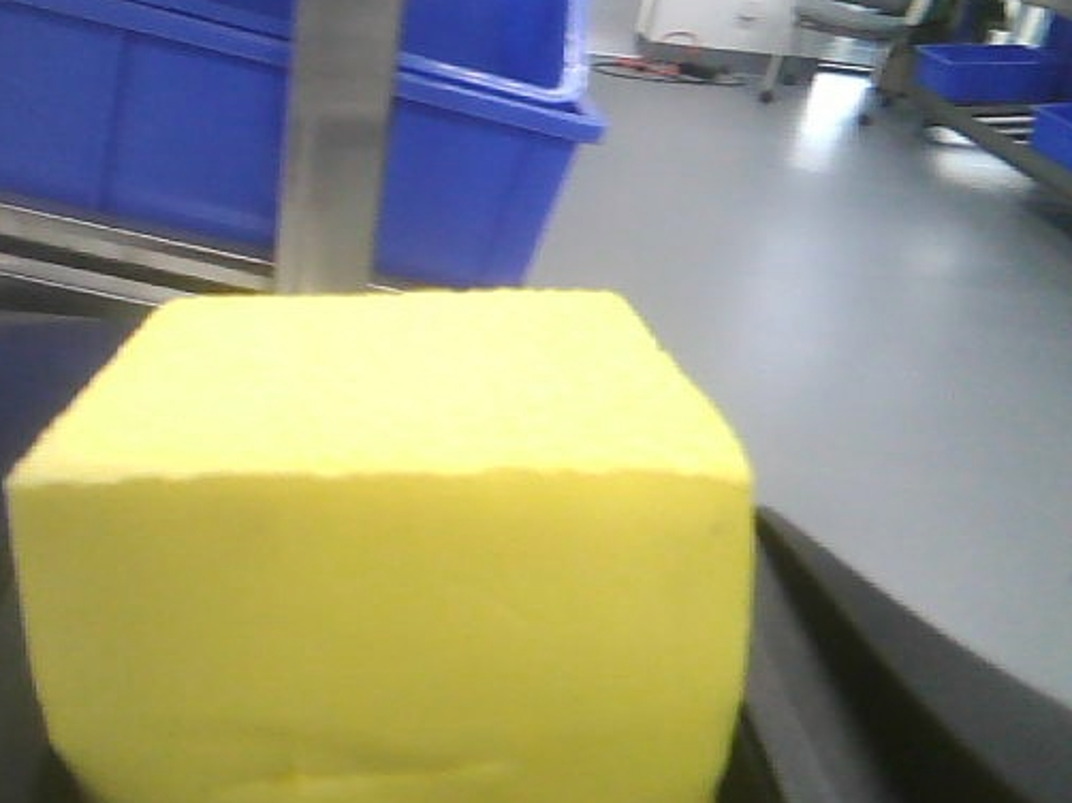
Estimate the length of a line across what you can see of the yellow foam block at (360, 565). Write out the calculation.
Actual span ≈ 5.4 cm
Endpoints: (16, 565), (752, 565)
Span in pixels = 752 - 16 = 736 px
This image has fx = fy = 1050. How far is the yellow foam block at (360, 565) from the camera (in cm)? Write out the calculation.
Depth = focal length · actual span / span in pixels = 1050 · 5.4 / 736 = 7.7 cm
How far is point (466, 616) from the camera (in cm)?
7.7
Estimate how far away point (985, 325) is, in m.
2.72
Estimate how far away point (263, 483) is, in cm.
7.3
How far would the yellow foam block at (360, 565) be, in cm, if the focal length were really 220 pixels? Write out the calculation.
Depth = focal length · actual span / span in pixels = 220 · 5.4 / 736 = 1.6 cm
